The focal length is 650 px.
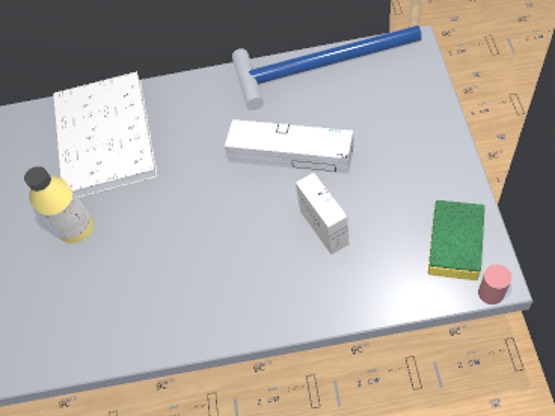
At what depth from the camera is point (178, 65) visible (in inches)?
59.67

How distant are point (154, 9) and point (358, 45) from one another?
524 millimetres

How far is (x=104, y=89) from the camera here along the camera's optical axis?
107.5 cm

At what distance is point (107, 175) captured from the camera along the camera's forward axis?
0.982 meters

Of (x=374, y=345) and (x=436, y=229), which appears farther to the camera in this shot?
(x=374, y=345)

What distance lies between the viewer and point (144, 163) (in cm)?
98.6

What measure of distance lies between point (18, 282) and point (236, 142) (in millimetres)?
366

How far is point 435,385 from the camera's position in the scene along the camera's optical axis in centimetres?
152.6

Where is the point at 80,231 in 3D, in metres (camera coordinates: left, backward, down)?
(0.279, -0.934, 0.034)

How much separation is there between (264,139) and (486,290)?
378mm

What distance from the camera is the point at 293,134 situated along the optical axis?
956 millimetres

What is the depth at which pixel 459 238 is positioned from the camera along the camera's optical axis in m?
0.842

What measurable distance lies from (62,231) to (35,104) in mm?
292

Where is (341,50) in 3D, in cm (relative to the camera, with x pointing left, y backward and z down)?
(-10.2, -105.2, -25.0)

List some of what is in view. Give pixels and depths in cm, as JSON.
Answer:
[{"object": "cylinder", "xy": [495, 284], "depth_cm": 78.4}, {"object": "sponge", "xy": [457, 240], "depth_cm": 84.1}, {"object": "box", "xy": [323, 213], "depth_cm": 83.6}]

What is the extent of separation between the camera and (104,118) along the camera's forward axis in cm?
104.3
